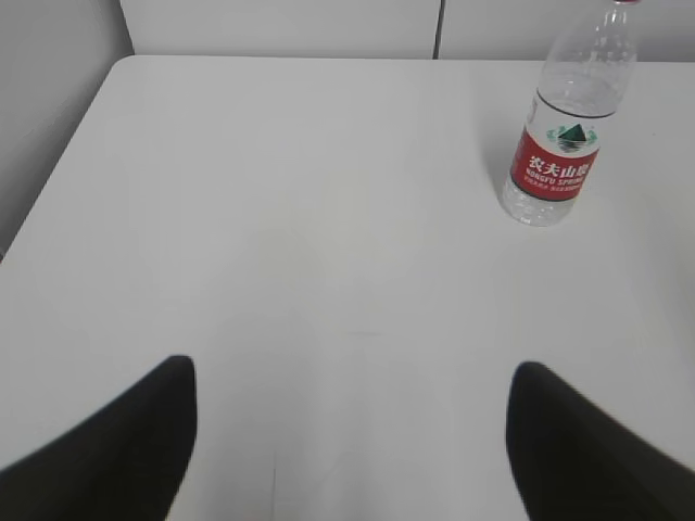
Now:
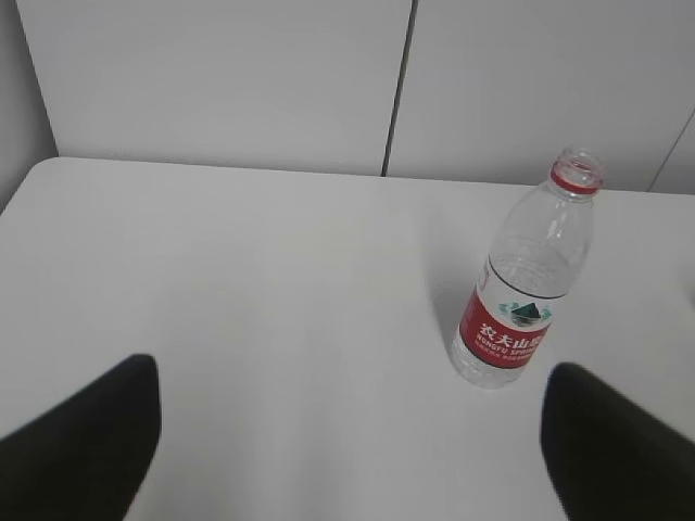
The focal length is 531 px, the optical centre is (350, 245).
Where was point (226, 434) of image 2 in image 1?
[347, 257]
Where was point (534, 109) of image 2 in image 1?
out of view
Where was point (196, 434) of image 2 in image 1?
[322, 256]
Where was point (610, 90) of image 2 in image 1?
out of view
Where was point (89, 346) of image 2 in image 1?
[230, 190]
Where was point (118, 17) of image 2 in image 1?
out of view
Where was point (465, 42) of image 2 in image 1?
out of view
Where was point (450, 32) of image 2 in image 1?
out of view
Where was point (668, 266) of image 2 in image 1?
out of view
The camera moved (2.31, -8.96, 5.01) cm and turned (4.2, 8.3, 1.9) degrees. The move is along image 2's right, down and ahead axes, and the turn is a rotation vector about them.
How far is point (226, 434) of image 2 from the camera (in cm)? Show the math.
Same point in image 1: (347, 257)
Lens distortion: small
Without the rotation = (347, 257) rotated by (-4.2, -8.3, -1.9) degrees = (270, 298)
Disparity in y = 298 - 434 = -136 px
Pixels from centre = 298 - 245 = 53 px
Depth = (focal length * move down - pixels from centre * move ahead) / disparity = (531 * (-8.96) - 53 * 5.01) / (-136) = (-4757.76 - 265.53) / (-136) = -5023.29 / (-136) = 36.9 cm
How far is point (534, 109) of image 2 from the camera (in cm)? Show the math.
Same point in image 1: out of view, so can't triangulate
Depth by eye ≈ 61.3 cm
